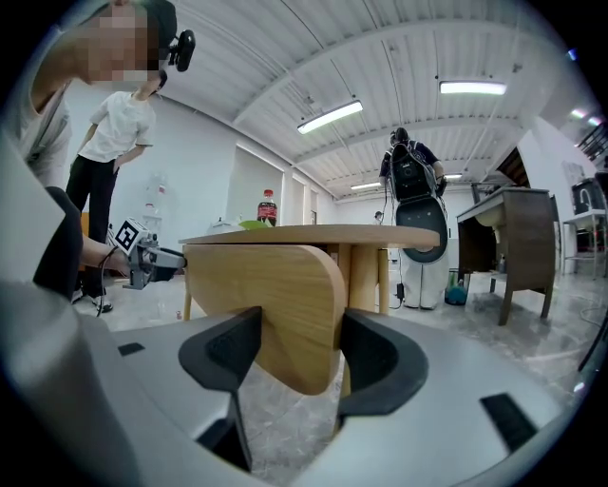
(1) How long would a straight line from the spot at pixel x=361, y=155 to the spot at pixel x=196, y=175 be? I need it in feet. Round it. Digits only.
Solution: 13
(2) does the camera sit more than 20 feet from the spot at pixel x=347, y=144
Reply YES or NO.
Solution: NO.
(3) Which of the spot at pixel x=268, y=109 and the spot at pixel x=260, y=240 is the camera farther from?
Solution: spot at pixel x=268, y=109
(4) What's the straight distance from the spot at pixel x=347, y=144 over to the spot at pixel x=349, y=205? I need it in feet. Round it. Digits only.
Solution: 10
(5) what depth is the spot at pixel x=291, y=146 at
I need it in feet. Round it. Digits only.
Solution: 11
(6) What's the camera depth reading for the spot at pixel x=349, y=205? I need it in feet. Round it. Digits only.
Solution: 19
